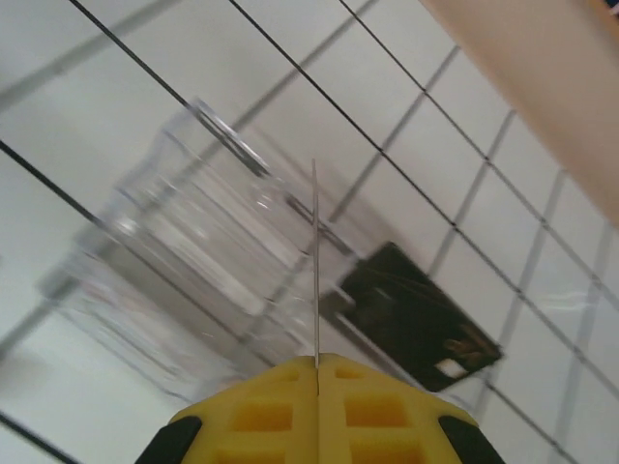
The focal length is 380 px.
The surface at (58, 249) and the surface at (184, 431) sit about 19cm from each other.
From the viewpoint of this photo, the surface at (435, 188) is 36cm away.
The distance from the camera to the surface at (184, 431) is 6cm.
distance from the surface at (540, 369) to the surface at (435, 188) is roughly 20cm
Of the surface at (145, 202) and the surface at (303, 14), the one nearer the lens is the surface at (145, 202).
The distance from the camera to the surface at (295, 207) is 28cm.
